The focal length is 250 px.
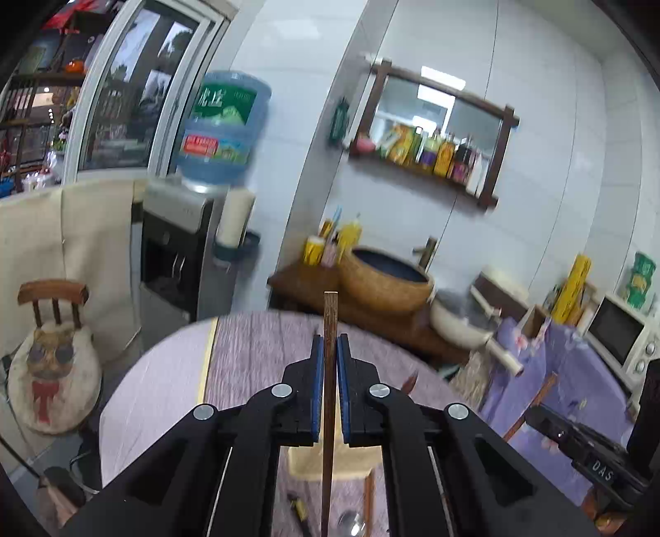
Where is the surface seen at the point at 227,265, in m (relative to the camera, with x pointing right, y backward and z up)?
(-0.326, -0.757, 0.038)

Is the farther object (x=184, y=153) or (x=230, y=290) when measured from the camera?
(x=230, y=290)

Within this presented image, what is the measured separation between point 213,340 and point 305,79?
2.907 feet

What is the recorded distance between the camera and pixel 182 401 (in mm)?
334

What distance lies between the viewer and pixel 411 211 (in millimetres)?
1130

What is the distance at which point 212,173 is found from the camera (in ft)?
2.292

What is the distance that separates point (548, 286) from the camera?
101.8cm

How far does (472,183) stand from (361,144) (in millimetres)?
527

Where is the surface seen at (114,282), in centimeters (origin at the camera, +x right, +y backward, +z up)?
(-79.6, -68.2, -1.9)

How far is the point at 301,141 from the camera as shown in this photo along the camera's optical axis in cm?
78.4

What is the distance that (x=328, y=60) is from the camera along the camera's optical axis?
26.14 inches

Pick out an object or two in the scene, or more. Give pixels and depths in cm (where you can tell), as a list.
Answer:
- thin wooden chopstick [330,330]
- basket [354,462]: 28.0 cm

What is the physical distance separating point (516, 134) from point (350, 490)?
1.488m

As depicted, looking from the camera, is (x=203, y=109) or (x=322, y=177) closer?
(x=203, y=109)

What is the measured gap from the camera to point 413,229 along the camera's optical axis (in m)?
1.151

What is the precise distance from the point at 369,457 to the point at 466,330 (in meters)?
0.619

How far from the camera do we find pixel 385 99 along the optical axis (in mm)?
996

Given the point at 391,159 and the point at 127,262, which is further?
the point at 391,159
